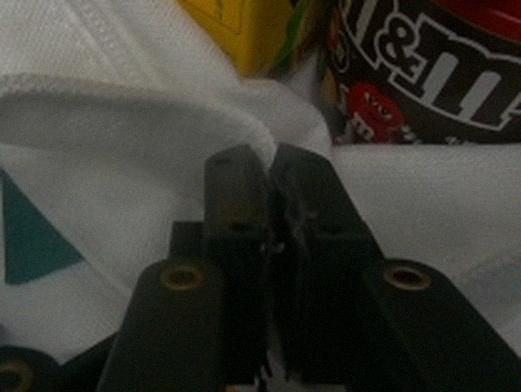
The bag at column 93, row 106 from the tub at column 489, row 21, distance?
66mm

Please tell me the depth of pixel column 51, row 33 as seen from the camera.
83mm

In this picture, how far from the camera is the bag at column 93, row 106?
76mm

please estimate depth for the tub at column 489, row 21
92mm

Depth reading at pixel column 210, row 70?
93mm

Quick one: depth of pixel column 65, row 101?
74mm

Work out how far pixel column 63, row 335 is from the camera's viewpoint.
92mm

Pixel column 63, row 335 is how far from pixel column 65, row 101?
42mm

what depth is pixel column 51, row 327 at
92mm

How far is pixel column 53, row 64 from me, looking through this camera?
84mm

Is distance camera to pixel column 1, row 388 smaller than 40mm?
No

